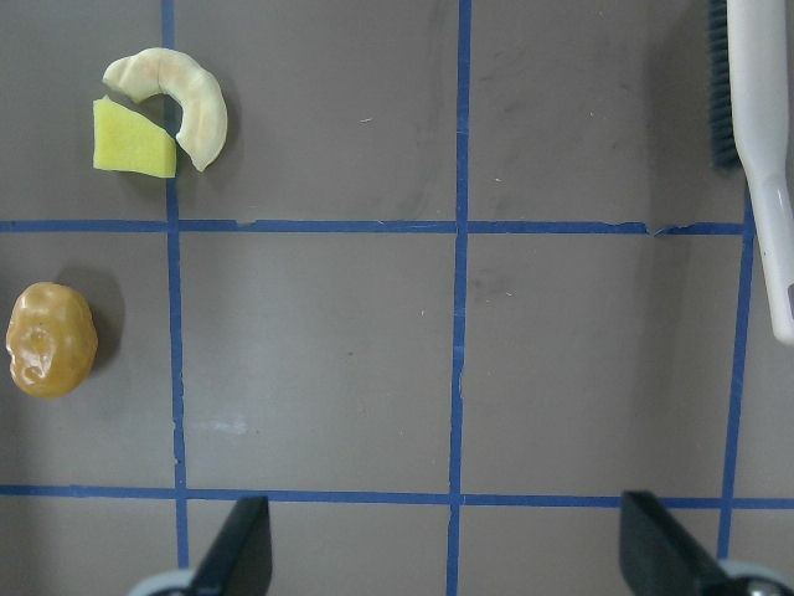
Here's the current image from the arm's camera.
From the fingertips, how far forward (along the gripper axis) is the white brush handle seen at <757, 21> (inches)? Answer: 10.6
Relative to the hand, does the white brush handle seen at <757, 21> fall on the left or right? Answer: right
